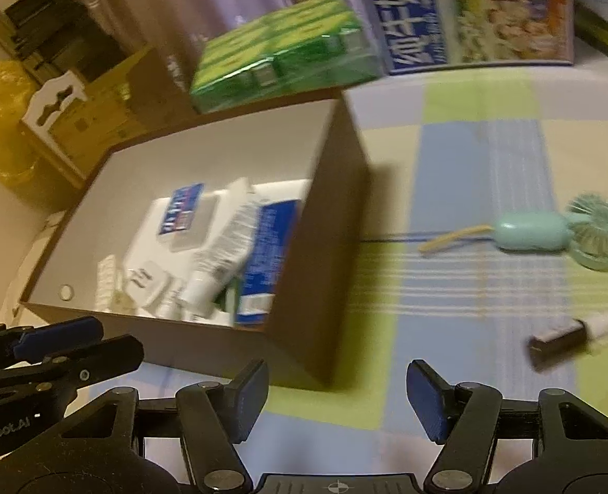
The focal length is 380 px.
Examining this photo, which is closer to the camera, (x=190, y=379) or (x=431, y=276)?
(x=431, y=276)

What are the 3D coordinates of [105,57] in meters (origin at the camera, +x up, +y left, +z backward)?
(0.959, 1.009, -1.607)

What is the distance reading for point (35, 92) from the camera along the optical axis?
1.150 meters

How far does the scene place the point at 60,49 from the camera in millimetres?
1381

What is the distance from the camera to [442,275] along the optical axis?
0.322 metres

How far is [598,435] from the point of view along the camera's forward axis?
58 millimetres

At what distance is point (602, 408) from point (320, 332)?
22.2 centimetres

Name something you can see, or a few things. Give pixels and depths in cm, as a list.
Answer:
- mint hand fan (557,232): 27.3 cm

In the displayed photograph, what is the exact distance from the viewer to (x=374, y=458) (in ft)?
0.822

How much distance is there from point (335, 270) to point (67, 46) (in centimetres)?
187.8

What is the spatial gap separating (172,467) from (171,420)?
25.3 centimetres

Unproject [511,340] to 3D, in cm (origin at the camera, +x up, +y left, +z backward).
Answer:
(-7.1, -15.8, -26.3)

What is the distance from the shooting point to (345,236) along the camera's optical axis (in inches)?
13.35

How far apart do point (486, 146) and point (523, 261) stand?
0.509ft

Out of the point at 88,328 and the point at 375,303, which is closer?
the point at 88,328

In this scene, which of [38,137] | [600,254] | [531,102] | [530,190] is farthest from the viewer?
[38,137]

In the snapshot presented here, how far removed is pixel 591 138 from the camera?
339mm

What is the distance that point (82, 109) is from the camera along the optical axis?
104.9cm
